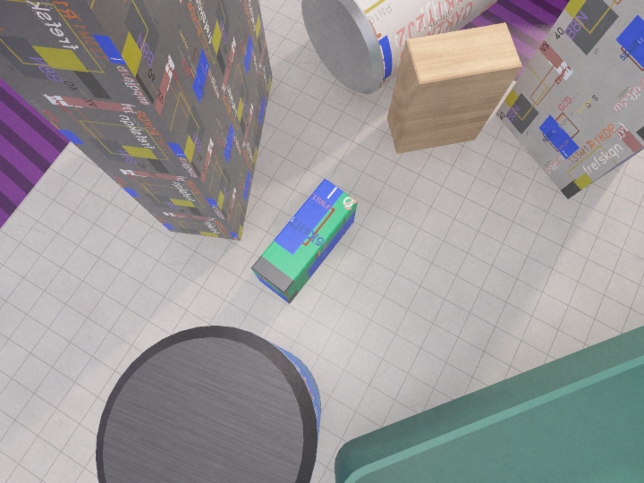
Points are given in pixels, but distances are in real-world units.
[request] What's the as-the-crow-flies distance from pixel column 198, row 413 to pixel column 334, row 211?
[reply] 13.4 centimeters.
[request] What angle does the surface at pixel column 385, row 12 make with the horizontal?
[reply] 34 degrees.
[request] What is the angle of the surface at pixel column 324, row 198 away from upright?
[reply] 90 degrees.
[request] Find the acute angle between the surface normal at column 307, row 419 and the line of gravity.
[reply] 45 degrees.
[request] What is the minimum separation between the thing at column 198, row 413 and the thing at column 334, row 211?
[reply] 2.6 centimeters.
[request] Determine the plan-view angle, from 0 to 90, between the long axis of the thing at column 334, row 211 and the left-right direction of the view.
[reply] 53 degrees.
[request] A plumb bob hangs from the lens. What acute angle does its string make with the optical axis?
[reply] 16 degrees.
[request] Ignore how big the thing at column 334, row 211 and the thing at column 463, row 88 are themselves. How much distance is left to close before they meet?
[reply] 5.4 centimeters.
